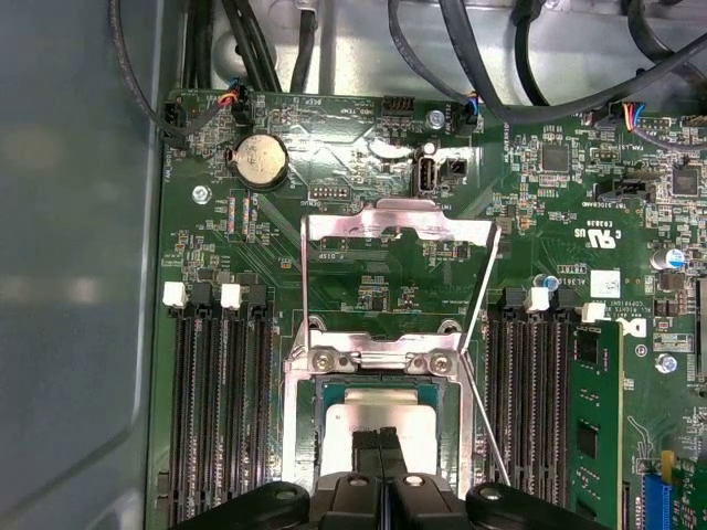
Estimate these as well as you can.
> Estimate the distance between the camera and the round shiny coin battery at pixel column 257, row 161. Give it in cm. Leave out the unit.
17.3
> Which has the lower depth value, the flat square silver-grey cpu at pixel column 381, row 410 or the point at column 42, row 485?
point at column 42, row 485
> What is the true 3D distance from the point at column 302, row 114 to the glossy green circuit board at pixel column 366, row 144? Give it in cm. Leave out the unit.
2.9
